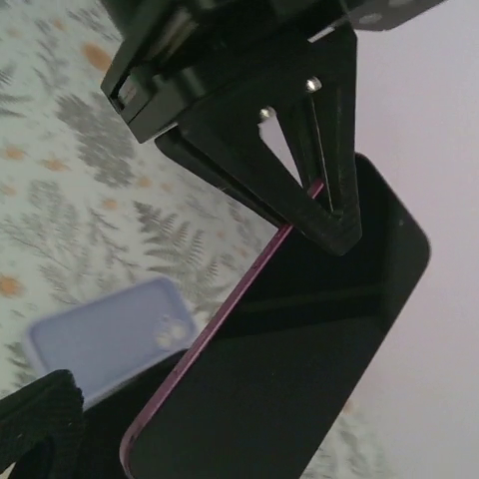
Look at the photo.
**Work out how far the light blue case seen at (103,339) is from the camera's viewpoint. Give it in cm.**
36.8 cm or so.

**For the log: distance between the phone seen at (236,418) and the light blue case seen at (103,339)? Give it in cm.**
Estimated: 25.8 cm.

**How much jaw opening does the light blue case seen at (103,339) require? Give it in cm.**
7.6 cm

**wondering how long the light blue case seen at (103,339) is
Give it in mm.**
148 mm or so.

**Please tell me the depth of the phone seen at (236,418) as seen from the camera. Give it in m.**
About 0.153 m.

